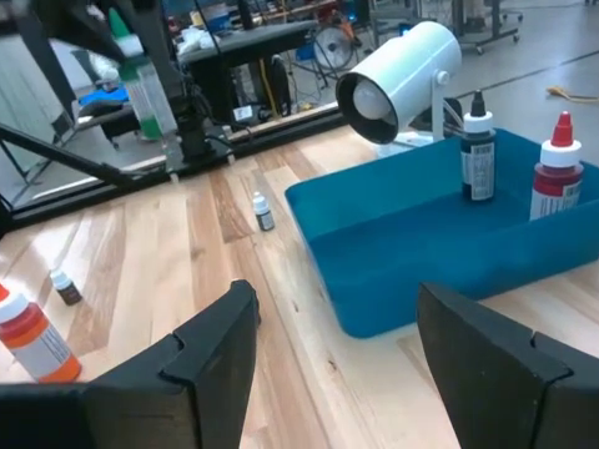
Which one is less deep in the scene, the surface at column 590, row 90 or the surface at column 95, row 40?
the surface at column 95, row 40
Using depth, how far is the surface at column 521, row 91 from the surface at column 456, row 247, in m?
~3.580m
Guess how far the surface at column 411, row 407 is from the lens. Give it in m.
~0.267m
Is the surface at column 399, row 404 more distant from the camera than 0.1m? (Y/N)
Y
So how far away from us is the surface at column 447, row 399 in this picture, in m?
~0.089m
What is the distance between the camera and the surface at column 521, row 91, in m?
~3.259m
